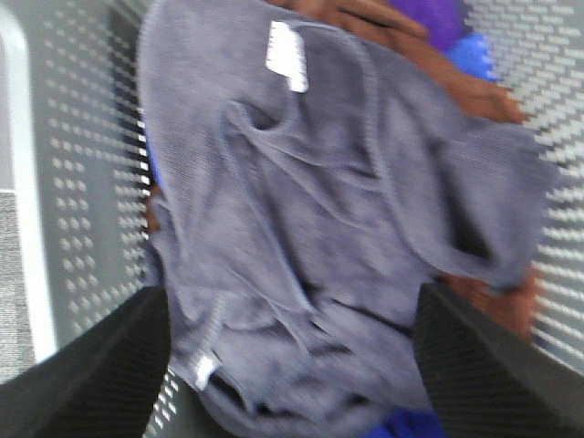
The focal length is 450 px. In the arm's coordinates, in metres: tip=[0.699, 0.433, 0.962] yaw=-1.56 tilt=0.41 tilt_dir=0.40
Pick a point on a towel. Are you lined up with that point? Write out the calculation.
Towel: at (310, 210)
Where the gripper would land: (325, 254)
Gap right in the picture ≈ -0.011 m
Gap up in the picture ≈ 0.028 m
Picture right, in the arm's axes = (cos(yaw), sin(yaw)) = (cos(-1.56), sin(-1.56)) = (0.011, -1.000)
Picture up, in the arm's axes = (-sin(yaw), cos(yaw)) = (1.000, 0.011)
Move = gap right × picture right + gap up × picture up = -0.011 × (0.011, -1.000) + 0.028 × (1.000, 0.011) = (0.028, 0.011) m
New position = tip + move = (0.699, 0.433) + (0.028, 0.011) = (0.727, 0.444) m
Distance to move = √(0.028² + 0.011²) = 0.030 m
Lined up (within 0.02 m)? 0.030 ≥ 0.02, so no
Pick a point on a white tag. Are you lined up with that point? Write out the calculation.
White tag: at (285, 55)
Where the gripper would land: (325, 254)
Gap right in the picture ≈ -0.021 m
Gap up in the picture ≈ 0.109 m
Picture right, in the arm's axes = (cos(yaw), sin(yaw)) = (cos(-1.56), sin(-1.56)) = (0.011, -1.000)
Picture up, in the arm's axes = (-sin(yaw), cos(yaw)) = (1.000, 0.011)
Move = gap right × picture right + gap up × picture up = -0.021 × (0.011, -1.000) + 0.109 × (1.000, 0.011) = (0.109, 0.022) m
New position = tip + move = (0.699, 0.433) + (0.109, 0.022) = (0.808, 0.455) m
Distance to move = √(0.109² + 0.022²) = 0.111 m
Lined up (within 0.02 m)? 0.111 ≥ 0.02, so no
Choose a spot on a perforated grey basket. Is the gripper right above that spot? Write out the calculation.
Perforated grey basket: at (83, 182)
Where the gripper would land: (325, 254)
Gap right in the picture ≈ -0.133 m
Gap up in the picture ≈ 0.041 m
Picture right, in the arm's axes = (cos(yaw), sin(yaw)) = (cos(-1.56), sin(-1.56)) = (0.011, -1.000)
Picture up, in the arm's axes = (-sin(yaw), cos(yaw)) = (1.000, 0.011)
Move = gap right × picture right + gap up × picture up = -0.133 × (0.011, -1.000) + 0.041 × (1.000, 0.011) = (0.040, 0.133) m
New position = tip + move = (0.699, 0.433) + (0.040, 0.133) = (0.739, 0.566) m
Distance to move = √(0.040² + 0.133²) = 0.139 m
Lined up (within 0.02 m)? 0.139 ≥ 0.02, so no
